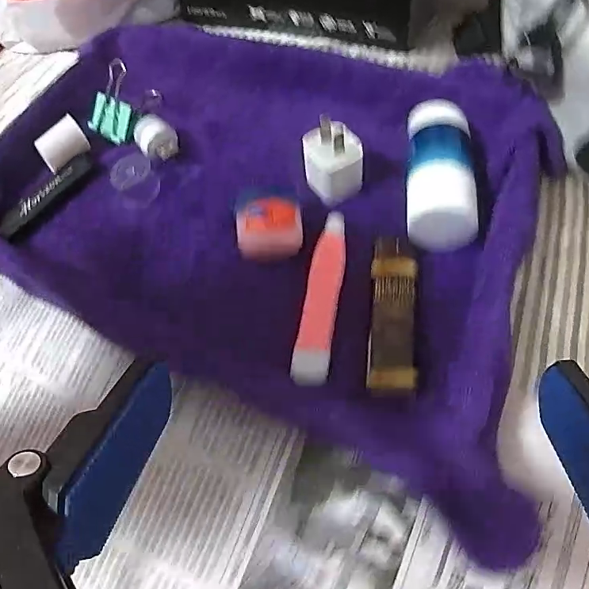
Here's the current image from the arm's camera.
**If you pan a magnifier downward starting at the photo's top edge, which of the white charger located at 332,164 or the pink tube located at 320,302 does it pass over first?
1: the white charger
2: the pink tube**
1: the white charger

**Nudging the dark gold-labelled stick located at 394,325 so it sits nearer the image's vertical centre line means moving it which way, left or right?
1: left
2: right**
1: left

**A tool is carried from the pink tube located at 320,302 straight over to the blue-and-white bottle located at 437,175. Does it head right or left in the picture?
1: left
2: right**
2: right

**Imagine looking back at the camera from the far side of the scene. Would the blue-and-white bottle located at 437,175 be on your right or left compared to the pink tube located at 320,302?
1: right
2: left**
2: left

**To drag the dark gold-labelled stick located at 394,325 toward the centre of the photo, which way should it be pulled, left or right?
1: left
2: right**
1: left

